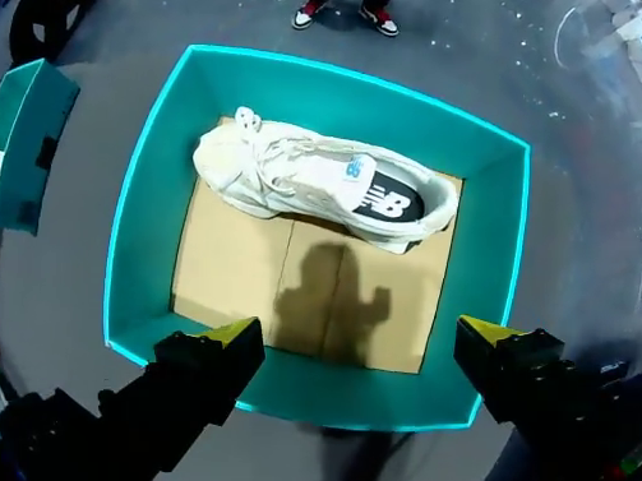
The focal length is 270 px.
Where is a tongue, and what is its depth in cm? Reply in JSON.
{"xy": [346, 180], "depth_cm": 23.2}
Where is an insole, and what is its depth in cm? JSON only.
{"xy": [392, 202], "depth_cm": 30.0}
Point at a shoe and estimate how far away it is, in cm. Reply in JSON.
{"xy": [269, 167], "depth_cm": 23.4}
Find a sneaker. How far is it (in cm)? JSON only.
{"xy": [304, 17], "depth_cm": 34.3}
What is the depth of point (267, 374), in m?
0.236
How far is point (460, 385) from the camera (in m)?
0.237
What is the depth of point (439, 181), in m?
0.237
